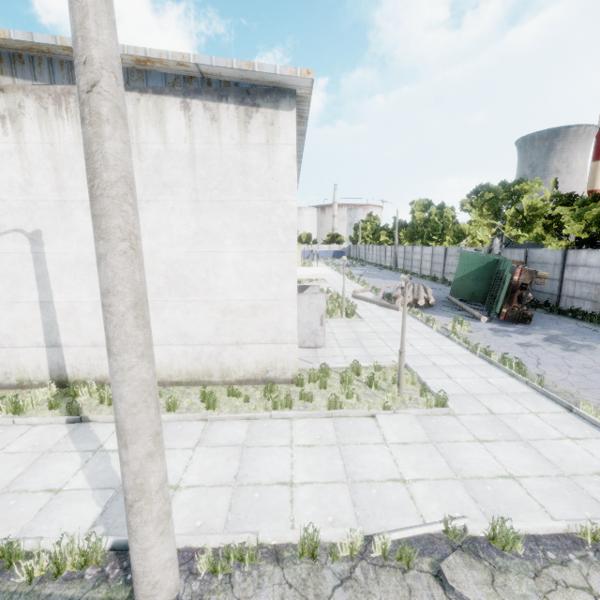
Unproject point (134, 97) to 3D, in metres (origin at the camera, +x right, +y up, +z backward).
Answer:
(-4.12, 5.03, -7.48)

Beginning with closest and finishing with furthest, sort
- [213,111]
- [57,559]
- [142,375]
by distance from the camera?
[142,375] < [57,559] < [213,111]

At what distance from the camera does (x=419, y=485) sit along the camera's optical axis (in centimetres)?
526

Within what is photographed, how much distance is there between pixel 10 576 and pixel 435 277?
36.5m

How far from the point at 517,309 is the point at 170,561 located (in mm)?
17593

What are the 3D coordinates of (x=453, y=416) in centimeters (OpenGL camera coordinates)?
(374, -285, -732)

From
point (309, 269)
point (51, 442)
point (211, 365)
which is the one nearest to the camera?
point (51, 442)

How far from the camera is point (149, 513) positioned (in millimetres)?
3219

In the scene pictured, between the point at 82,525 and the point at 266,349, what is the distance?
17.2ft

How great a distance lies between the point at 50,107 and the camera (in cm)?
745

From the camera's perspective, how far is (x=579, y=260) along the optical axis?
57.3ft

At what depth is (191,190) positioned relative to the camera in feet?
26.0

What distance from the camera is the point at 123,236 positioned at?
274 cm

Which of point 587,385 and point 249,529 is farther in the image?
point 587,385

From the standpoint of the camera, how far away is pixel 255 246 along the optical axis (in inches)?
324

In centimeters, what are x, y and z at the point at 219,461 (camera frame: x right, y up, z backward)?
(-155, -312, -579)

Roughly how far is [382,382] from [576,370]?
21.9ft

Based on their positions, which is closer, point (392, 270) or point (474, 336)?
point (474, 336)

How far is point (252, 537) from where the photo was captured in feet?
13.8

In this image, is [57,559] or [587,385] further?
[587,385]

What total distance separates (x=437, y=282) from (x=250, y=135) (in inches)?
1141

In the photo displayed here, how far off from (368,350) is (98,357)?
9.14m

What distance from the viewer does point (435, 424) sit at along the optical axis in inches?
277
